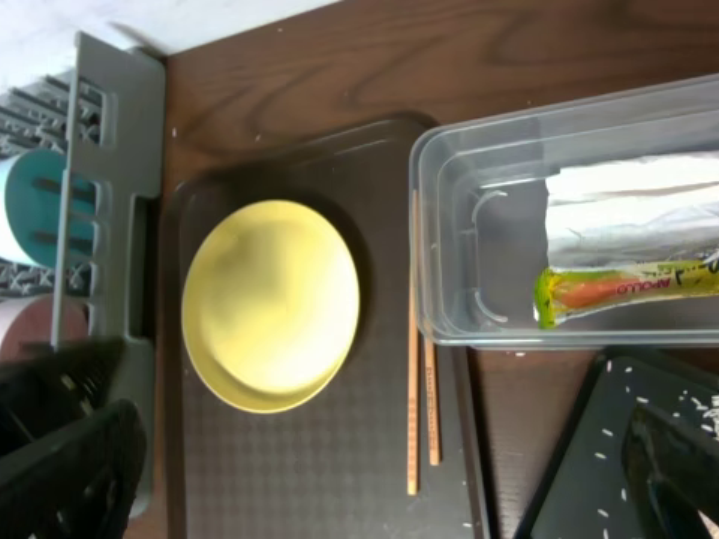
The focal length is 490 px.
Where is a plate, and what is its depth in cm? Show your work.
Pixel: (270, 294)
Edges: (270, 201), (270, 412)
Size in pixels = 412 - 201 = 211 px
True size ≈ 19.0 cm
Distance = focal length · true size / size in pixels = 490 · 19.0 / 211 = 44.1 cm
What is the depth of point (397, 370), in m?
0.390
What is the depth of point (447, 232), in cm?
33.1
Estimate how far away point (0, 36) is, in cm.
51.1
